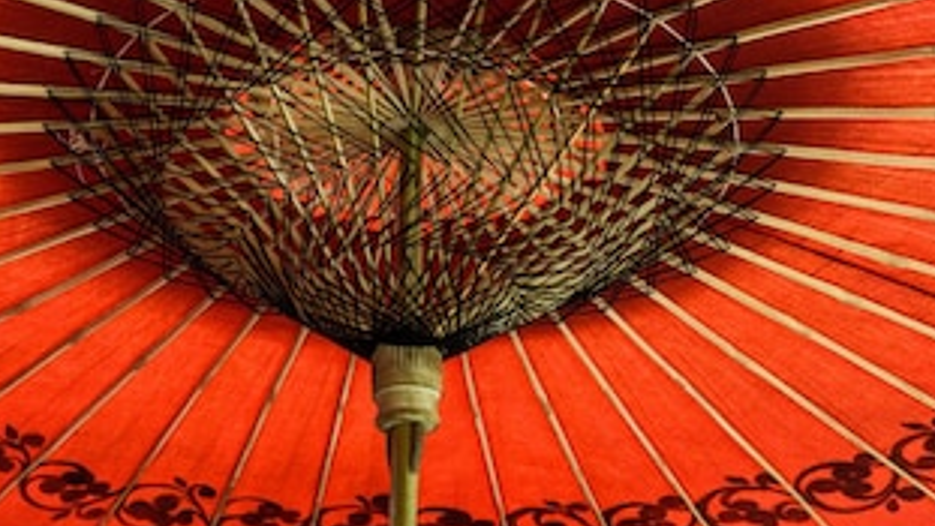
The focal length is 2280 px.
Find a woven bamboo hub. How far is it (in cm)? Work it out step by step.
Location: (410, 139)
Edges: (61, 133), (741, 151)
Size in the image = √((741 - 61)² + (151 - 133)²) = 680 px
Physical size ≈ 60.8 cm
Depth = focal length × physical size / size in the image = 2280 × 60.8 / 680 = 203.9 cm
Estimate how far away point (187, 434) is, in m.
2.505
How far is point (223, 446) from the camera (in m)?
2.525
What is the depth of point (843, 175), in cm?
216.0
